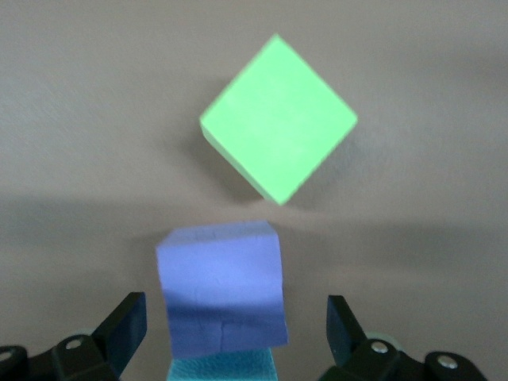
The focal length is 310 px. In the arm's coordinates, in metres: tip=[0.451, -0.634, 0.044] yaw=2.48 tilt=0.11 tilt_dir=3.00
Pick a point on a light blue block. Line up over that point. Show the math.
Light blue block: pixel (223, 370)
Spot straight below the gripper: (237, 310)
Offset right in the picture ≈ -0.008 m
Offset up in the picture ≈ -0.018 m
Picture right, in the arm's axes = (cos(yaw), sin(yaw)) = (cos(2.48), sin(2.48)) = (-0.789, 0.614)
Picture up, in the arm's axes = (-sin(yaw), cos(yaw)) = (-0.614, -0.789)
Move = offset right × picture right + offset up × picture up = -0.008 × (-0.789, 0.614) + (-0.018) × (-0.614, -0.789) = (0.017, 0.009) m
New position = tip + move = (0.451, -0.634) + (0.017, 0.009) = (0.468, -0.625) m
Distance to move = √(0.017² + 0.009²) = 0.019 m
Lined up before moving (within 0.02 m)? 0.019 < 0.02, so yes
